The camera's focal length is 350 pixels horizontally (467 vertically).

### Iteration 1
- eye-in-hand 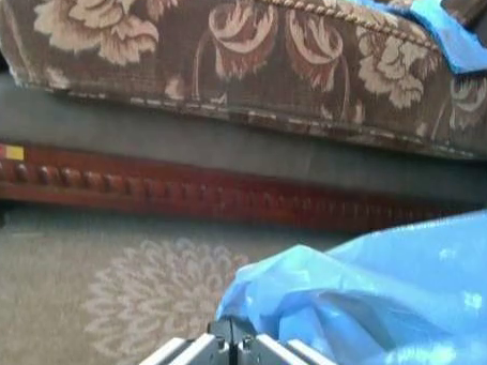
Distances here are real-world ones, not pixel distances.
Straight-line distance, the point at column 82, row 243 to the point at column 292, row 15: 54cm.
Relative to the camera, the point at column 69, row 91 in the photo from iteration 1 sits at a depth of 57cm.

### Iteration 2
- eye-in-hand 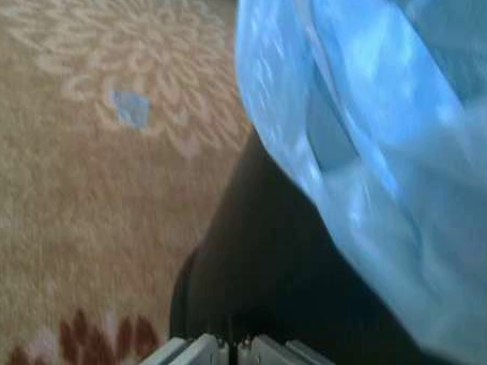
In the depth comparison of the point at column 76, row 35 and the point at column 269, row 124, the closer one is the point at column 269, row 124.
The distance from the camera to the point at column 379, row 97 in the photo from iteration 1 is 78cm.

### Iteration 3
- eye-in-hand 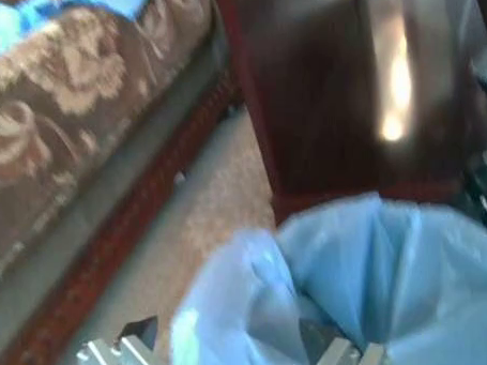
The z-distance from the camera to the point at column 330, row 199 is 68cm.
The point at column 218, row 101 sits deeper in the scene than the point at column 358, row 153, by 56cm.
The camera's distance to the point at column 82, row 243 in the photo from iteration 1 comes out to 70cm.

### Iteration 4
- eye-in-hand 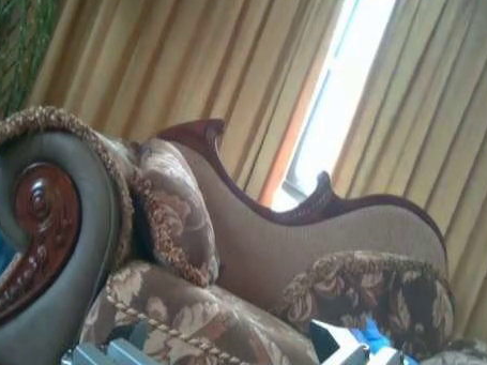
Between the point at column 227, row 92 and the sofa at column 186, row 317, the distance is 159cm.
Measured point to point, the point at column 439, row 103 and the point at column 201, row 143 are 177cm apart.
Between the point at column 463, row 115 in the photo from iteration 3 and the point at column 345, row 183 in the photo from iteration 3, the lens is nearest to the point at column 463, row 115 in the photo from iteration 3.
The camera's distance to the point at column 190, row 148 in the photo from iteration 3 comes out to 104cm.
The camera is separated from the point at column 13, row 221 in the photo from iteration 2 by 28cm.
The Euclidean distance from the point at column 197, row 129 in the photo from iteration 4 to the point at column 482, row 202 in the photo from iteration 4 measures 214cm.
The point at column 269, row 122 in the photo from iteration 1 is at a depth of 71cm.
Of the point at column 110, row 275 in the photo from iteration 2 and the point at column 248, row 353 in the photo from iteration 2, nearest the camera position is the point at column 248, row 353 in the photo from iteration 2.
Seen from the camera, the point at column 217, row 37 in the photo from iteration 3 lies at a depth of 123cm.
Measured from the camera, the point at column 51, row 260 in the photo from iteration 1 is 63cm away.
